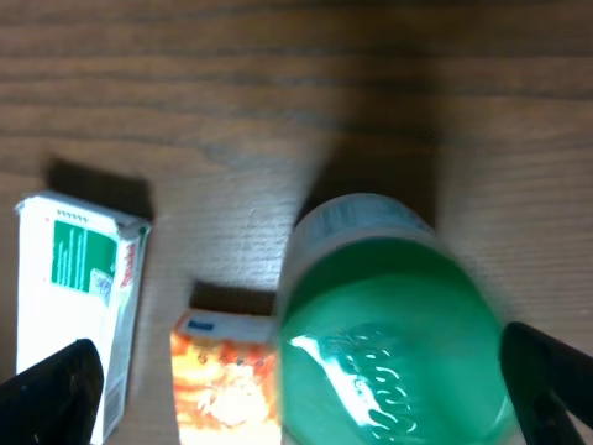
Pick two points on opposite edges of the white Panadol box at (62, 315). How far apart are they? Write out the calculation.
Real span ≈ 5.3 cm
Endpoints: (19, 309), (132, 326)
Span in the image = √((132 − 19)² + (326 − 309)²) = 114 px
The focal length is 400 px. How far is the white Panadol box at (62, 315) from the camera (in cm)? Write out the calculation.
Distance = focal length × real span ÷ span in the image = 400 × 5.3 ÷ 114 = 18.6 cm
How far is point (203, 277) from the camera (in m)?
0.200
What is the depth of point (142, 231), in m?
0.185
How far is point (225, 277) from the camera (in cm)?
19.8
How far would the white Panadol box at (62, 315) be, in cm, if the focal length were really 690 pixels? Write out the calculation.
Distance = focal length × real span ÷ span in the image = 690 × 5.3 ÷ 114 = 32.1 cm
